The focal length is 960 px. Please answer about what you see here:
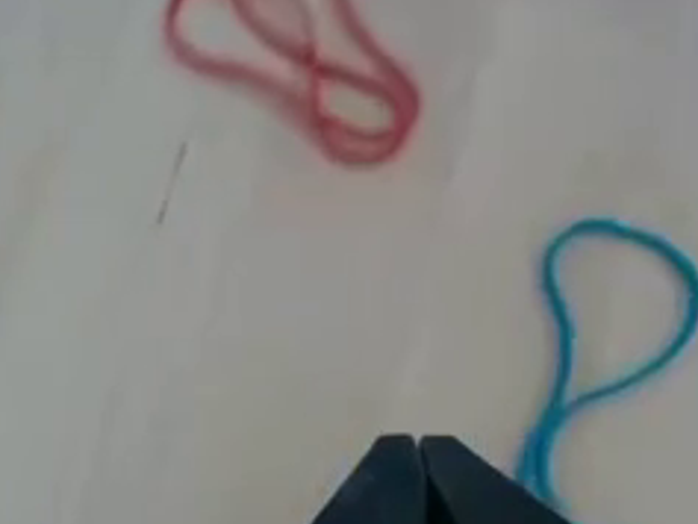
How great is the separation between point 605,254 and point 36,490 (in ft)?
0.494

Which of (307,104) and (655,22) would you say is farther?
(655,22)

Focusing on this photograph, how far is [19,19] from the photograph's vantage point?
244 mm

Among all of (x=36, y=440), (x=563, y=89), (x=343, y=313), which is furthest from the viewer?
(x=563, y=89)

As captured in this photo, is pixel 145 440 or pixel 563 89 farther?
pixel 563 89

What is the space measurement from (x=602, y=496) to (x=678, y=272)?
0.206 feet

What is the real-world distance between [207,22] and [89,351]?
0.307 feet

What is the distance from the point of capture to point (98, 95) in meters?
0.240

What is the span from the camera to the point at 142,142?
0.780 ft

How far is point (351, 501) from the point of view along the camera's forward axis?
0.281ft

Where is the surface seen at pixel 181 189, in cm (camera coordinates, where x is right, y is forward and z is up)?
(-4.2, 23.5, 1.8)

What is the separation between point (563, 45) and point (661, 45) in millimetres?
28

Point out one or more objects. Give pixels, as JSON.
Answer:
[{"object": "blue band", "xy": [617, 363]}, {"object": "red band", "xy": [290, 25]}]

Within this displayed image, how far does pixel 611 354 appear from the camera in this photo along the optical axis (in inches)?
9.41

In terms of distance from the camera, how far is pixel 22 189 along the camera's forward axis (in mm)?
228

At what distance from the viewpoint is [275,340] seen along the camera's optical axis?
226 millimetres

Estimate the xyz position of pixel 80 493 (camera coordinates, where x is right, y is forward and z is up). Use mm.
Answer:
(-60, 206, -51)

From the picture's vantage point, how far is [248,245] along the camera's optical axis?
233mm
